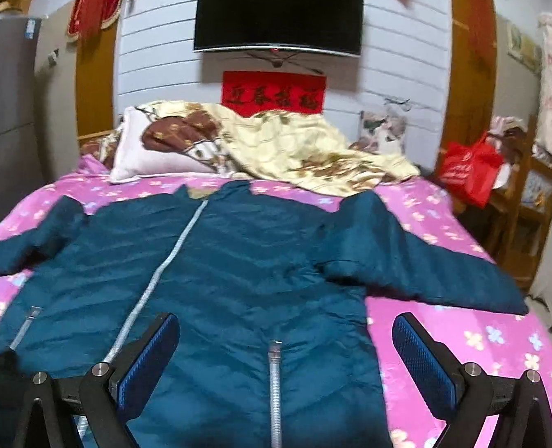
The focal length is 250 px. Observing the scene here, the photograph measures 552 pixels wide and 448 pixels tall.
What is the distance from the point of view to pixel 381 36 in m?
0.911

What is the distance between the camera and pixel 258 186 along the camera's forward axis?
2.405 ft

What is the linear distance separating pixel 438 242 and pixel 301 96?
0.925 metres

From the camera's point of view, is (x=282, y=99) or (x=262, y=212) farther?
(x=282, y=99)

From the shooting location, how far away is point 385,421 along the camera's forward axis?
0.534 ft

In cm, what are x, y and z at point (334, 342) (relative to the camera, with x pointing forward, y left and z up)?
(24.5, -6.2, -12.6)

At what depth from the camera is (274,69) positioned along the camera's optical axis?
105.5 centimetres

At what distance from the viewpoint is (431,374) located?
0.208ft

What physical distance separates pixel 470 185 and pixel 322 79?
835mm

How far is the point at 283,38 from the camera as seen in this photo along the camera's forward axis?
34.73 inches

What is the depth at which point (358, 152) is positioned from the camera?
3.194 ft

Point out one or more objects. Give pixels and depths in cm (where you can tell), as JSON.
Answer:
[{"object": "cream flowered quilt", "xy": [280, 148], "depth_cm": 100.3}, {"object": "television", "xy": [278, 14]}, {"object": "red bag", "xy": [471, 166], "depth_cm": 87.5}, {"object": "pink flowered bed", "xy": [477, 345], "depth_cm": 24.9}, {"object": "wooden rack", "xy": [534, 197]}]

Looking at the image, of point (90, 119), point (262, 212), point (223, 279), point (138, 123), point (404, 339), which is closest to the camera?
point (404, 339)

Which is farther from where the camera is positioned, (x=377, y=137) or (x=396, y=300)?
(x=377, y=137)

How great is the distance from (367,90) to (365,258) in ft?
3.468

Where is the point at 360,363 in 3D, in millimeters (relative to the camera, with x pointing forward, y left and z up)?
(220, -86, -141)

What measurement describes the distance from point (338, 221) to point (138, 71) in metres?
1.352

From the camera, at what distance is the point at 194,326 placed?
253mm
